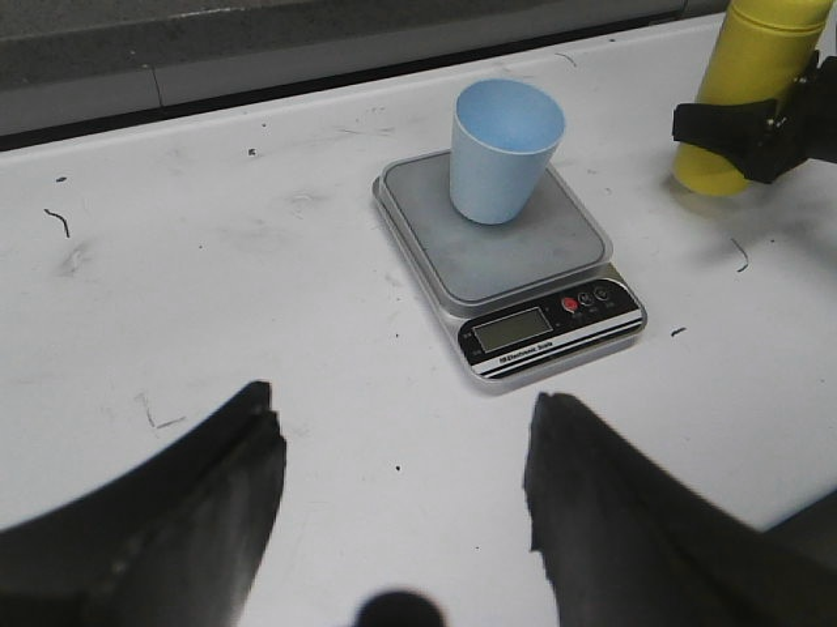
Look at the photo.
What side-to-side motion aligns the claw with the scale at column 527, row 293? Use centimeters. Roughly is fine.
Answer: Something like 8 centimeters to the right.
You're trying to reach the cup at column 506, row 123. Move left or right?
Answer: I'd say right.
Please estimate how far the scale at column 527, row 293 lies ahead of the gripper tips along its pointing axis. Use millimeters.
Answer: The scale at column 527, row 293: 328 millimeters.
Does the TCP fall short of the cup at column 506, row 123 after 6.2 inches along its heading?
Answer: yes
